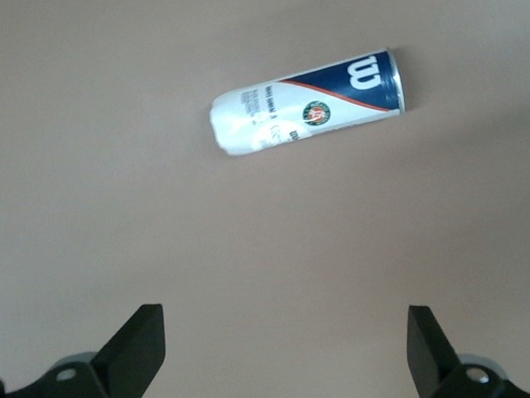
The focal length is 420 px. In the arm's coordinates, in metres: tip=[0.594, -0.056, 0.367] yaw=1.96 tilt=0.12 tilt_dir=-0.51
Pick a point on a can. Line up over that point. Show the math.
Can: pixel (353, 91)
Where the gripper would land: (331, 175)
Offset right in the picture ≈ 0.028 m
Offset up in the picture ≈ 0.101 m
Picture right, in the arm's axes = (cos(yaw), sin(yaw)) = (cos(1.96), sin(1.96)) = (-0.379, 0.925)
Picture up, in the arm's axes = (-sin(yaw), cos(yaw)) = (-0.925, -0.379)
Move = offset right × picture right + offset up × picture up = 0.028 × (-0.379, 0.925) + 0.101 × (-0.925, -0.379) = (-0.104, -0.012) m
Goal = tip + move = (0.594, -0.056) + (-0.104, -0.012) = (0.490, -0.068) m
Length of the move = √((-0.104)² + (-0.012)²) = 0.105 m
Lined up before the move (within 0.02 m)? 0.105 ≥ 0.02, so no
